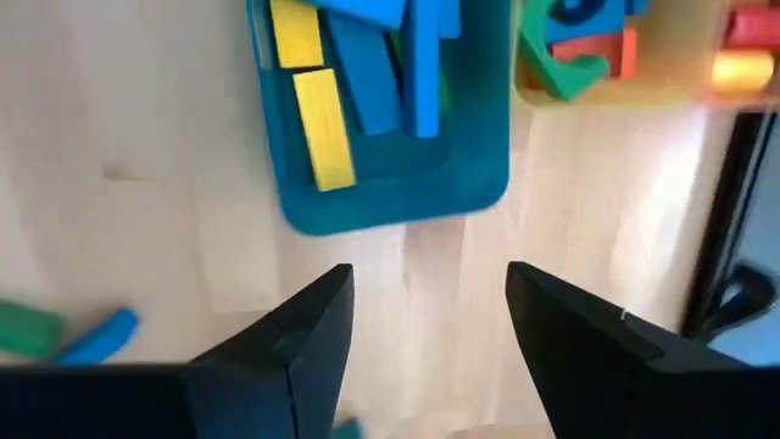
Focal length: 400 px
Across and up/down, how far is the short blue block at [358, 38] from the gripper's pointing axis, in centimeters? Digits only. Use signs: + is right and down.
(-3, -7)
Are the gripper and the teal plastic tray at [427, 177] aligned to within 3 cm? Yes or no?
yes
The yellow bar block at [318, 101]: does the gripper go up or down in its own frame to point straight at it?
up
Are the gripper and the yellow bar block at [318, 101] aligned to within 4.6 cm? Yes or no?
no
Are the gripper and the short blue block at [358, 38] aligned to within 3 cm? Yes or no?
no
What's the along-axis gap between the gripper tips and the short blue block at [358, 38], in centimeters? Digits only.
15
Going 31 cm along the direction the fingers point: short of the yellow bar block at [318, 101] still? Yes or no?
no
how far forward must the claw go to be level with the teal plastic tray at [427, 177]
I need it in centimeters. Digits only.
16
